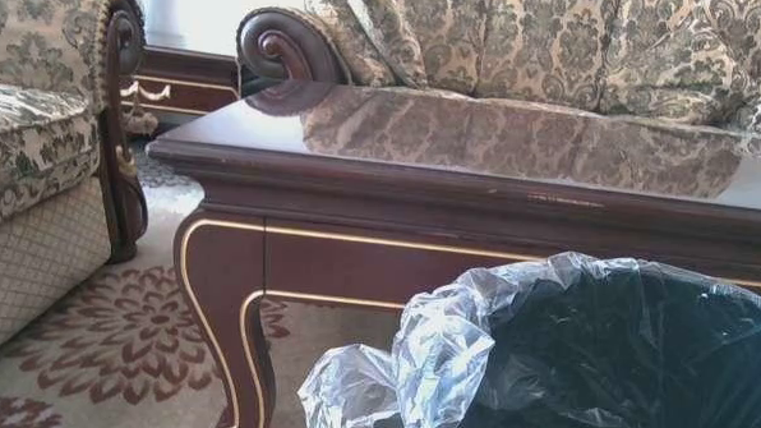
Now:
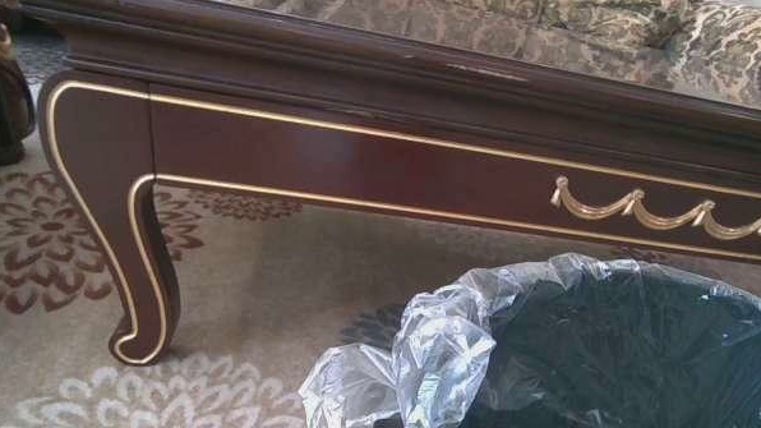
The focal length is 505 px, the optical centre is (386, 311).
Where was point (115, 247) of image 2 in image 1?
[225, 352]
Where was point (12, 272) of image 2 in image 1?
[128, 364]
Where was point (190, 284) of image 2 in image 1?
[280, 373]
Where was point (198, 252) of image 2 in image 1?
[285, 341]
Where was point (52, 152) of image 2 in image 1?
[182, 275]
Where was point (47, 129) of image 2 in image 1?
[180, 258]
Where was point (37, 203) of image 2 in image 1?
[147, 298]
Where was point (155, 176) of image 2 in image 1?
[264, 292]
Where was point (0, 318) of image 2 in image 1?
[120, 408]
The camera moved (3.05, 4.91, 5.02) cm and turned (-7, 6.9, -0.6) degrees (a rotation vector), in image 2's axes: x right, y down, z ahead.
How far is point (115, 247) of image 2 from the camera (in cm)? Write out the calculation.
Same point in image 1: (225, 352)
Lens distortion: small
Corrected for the turn = (225, 352) rotated by (7, -6.9, 0.6) degrees = (155, 289)
Shift in y = 289 - 247 = 42 px
Pixels from centre = 289 - 311 = -22 px
Depth = (focal length * move down - pixels from centre * move ahead) / shift = (505 * 4.91 - (-22) * 5.02) / 42 = (2479.55 - (-110.44)) / 42 = 2589.99 / 42 = 61.7 cm
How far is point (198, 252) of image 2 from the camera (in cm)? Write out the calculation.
Same point in image 1: (285, 341)
Lens distortion: small
Corrected for the turn = (285, 341) rotated by (7, -6.9, 0.6) degrees = (220, 278)
Shift in y = 278 - 252 = 26 px
Pixels from centre = 278 - 311 = -33 px
Depth = (focal length * move down - pixels from centre * move ahead) / shift = (505 * 4.91 - (-33) * 5.02) / 26 = (2479.55 - (-165.66)) / 26 = 2645.21 / 26 = 101.7 cm
